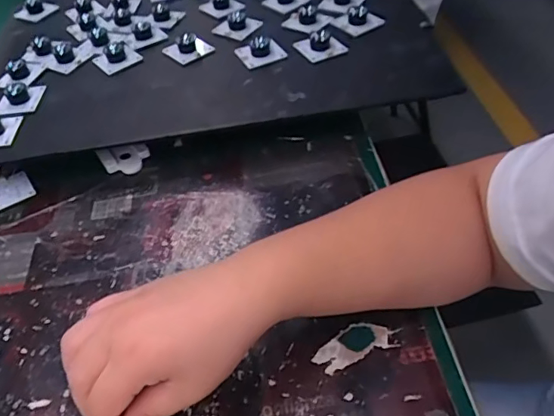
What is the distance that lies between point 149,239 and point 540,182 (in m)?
0.291

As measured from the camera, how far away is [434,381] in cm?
31.1

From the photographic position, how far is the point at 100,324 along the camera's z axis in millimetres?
274

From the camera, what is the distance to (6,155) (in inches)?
17.61

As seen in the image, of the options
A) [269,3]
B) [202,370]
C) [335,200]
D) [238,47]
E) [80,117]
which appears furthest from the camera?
[269,3]

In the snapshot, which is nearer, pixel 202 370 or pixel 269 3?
pixel 202 370

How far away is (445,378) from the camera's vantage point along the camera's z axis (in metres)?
0.312

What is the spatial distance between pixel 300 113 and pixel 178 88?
0.135 metres

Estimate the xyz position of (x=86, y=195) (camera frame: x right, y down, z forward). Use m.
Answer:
(-0.176, -0.011, 0.463)

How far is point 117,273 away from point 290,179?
166mm

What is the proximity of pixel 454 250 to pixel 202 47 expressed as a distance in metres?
0.363

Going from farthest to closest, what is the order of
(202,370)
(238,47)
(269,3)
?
(269,3)
(238,47)
(202,370)

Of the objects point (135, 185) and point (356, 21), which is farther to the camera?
point (356, 21)

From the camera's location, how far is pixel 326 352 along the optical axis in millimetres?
330

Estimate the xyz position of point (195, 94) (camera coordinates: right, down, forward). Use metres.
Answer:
(-0.081, -0.112, 0.495)

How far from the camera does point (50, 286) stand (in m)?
0.392

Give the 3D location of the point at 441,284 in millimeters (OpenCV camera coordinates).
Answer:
(107, 49, 324)

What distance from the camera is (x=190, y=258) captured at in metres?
0.398

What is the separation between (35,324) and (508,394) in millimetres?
445

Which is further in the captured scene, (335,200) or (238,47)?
(238,47)

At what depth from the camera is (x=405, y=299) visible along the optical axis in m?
0.326

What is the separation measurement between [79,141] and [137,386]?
0.266 m

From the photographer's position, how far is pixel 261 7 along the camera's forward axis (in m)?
0.627
